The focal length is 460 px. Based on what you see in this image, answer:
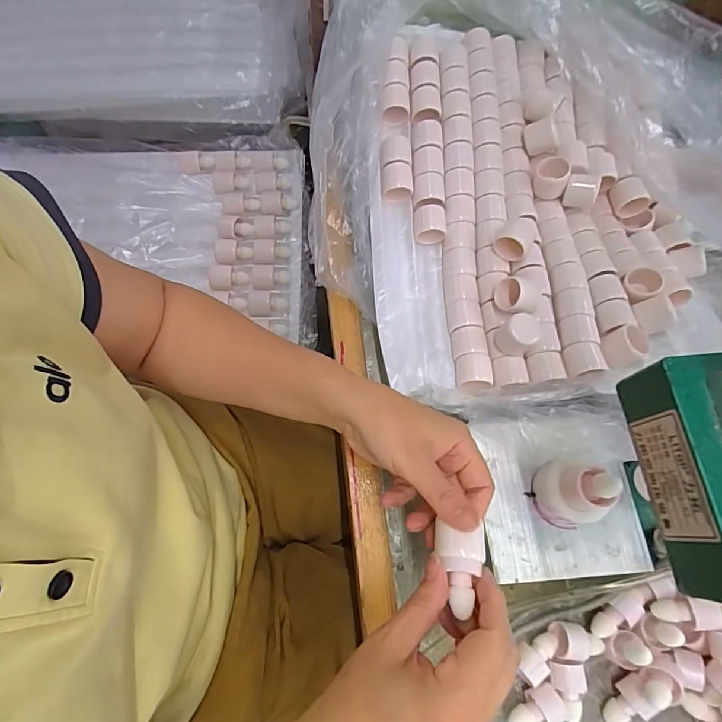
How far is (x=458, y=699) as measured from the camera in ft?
0.734

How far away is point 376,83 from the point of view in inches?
17.65

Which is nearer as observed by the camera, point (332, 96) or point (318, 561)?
point (332, 96)

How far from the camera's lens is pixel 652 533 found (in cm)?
39.2

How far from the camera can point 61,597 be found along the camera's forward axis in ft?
0.654

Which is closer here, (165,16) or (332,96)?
(332,96)

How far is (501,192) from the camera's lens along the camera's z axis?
1.545 ft

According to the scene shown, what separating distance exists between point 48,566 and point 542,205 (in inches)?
19.44

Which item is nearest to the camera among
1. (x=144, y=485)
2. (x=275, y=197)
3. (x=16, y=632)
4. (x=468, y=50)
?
(x=16, y=632)

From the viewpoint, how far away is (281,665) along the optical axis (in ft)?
1.345

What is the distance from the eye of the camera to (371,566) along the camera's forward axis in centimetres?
37.2

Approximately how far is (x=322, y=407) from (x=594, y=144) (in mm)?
415

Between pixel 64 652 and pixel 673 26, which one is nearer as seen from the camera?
pixel 64 652

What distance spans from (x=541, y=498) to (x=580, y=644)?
11.6 centimetres

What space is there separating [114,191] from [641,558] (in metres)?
0.679

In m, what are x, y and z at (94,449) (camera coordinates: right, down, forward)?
(-0.142, 0.047, 0.230)

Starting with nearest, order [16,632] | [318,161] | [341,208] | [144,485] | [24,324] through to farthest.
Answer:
[16,632] → [24,324] → [144,485] → [318,161] → [341,208]

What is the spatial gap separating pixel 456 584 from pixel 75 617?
206 mm

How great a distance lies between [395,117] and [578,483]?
382 mm

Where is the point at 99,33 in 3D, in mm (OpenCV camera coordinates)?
(-377, -467, 628)

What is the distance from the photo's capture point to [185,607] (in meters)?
0.315

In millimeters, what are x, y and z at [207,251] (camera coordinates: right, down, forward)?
(-201, -141, 577)

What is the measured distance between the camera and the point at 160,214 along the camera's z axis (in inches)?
23.04
